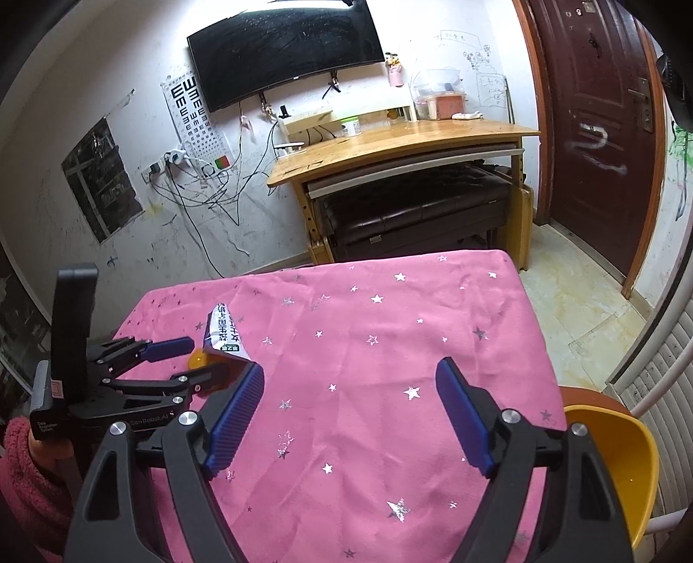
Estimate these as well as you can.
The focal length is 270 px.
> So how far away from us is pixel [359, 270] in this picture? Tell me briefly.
27.3 cm from the camera.
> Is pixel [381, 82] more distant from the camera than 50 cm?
yes
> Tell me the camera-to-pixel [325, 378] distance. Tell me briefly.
18.8 cm from the camera.
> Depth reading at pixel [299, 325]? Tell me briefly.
I'd estimate 23.7 cm.
